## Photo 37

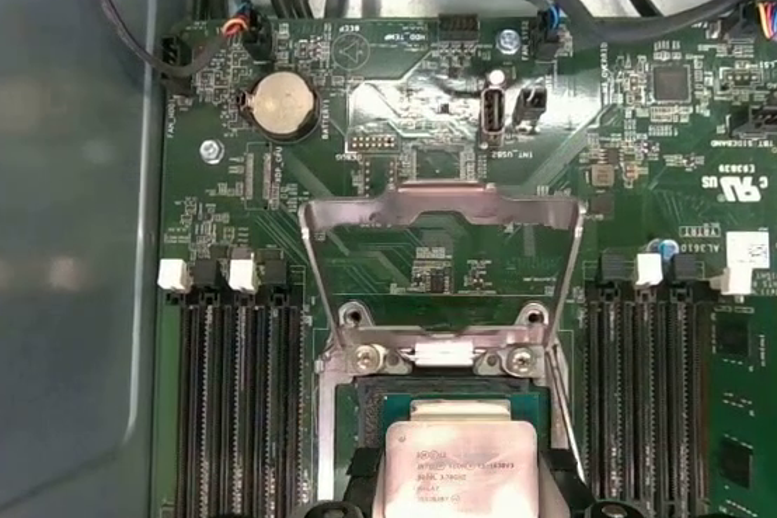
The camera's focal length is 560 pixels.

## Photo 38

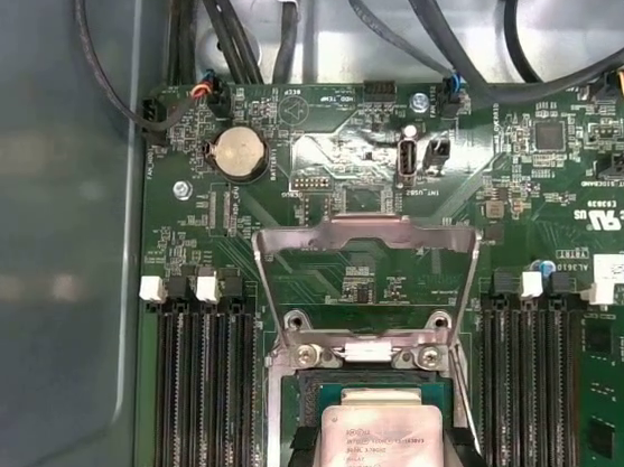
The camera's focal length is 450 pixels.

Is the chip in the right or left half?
Right.
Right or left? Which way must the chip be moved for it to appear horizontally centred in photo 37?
Left.
